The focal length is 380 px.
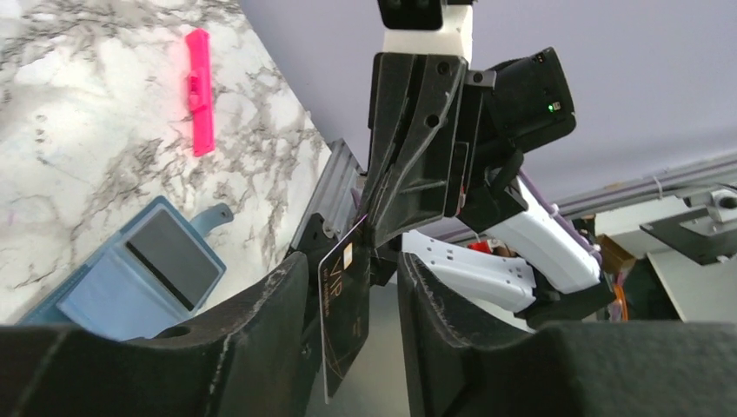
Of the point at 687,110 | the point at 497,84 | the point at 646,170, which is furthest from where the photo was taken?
the point at 646,170

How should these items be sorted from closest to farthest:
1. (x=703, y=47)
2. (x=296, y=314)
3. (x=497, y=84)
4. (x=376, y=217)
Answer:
(x=296, y=314) → (x=376, y=217) → (x=497, y=84) → (x=703, y=47)

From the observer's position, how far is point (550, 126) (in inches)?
12.14

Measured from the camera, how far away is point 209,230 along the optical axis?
1.319 ft

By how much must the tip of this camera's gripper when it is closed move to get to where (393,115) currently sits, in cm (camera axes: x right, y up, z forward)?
(2.0, 7.6, 7.2)

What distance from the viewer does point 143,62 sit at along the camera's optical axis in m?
0.39

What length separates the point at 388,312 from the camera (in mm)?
699

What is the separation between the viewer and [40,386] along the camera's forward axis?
0.03 meters

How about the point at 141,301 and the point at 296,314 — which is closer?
the point at 296,314

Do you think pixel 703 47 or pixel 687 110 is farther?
pixel 687 110

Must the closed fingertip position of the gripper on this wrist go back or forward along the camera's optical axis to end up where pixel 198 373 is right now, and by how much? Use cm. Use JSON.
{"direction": "back", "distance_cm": 10.0}

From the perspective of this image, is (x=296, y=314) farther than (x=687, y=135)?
No

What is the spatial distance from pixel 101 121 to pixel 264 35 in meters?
0.37

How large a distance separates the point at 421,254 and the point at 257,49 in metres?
0.40

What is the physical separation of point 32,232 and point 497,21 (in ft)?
2.00

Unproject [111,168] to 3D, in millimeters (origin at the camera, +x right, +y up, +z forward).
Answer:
(-229, 39, 328)

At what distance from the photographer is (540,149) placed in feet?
2.29

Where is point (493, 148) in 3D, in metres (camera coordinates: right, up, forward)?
(0.106, 0.056, 0.330)

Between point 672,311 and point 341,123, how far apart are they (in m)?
2.75

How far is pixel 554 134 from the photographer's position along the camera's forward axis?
313 millimetres

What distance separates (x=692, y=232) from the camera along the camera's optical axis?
26.51 inches

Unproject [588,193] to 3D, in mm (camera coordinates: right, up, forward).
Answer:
(432, 39, 746)

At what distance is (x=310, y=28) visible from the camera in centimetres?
61.0

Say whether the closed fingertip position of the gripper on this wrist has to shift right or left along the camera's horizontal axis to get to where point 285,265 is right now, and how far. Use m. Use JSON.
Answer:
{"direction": "left", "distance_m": 0.022}

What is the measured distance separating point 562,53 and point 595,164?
233 millimetres

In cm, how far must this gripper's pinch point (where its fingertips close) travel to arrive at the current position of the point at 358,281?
4.2

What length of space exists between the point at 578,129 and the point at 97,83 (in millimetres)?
697
